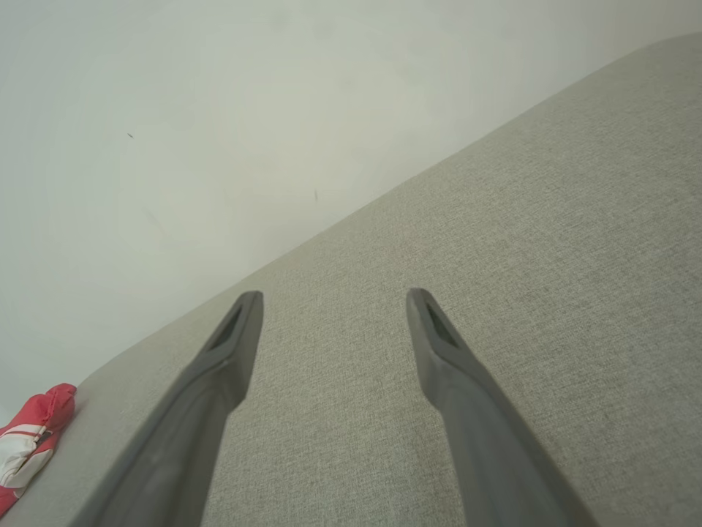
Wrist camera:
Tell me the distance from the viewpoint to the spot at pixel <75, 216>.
66.8 cm

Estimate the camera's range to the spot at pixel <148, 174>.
62.9 cm

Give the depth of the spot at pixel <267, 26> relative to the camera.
52.8 cm

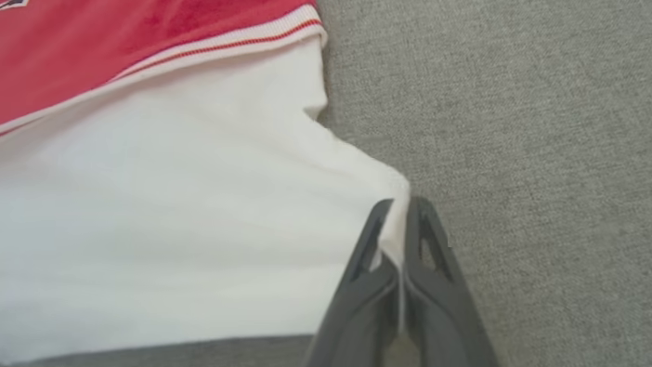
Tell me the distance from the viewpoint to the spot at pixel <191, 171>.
15.7 cm

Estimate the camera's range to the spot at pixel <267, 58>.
18.1 cm

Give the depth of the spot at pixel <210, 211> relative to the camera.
14.8 cm

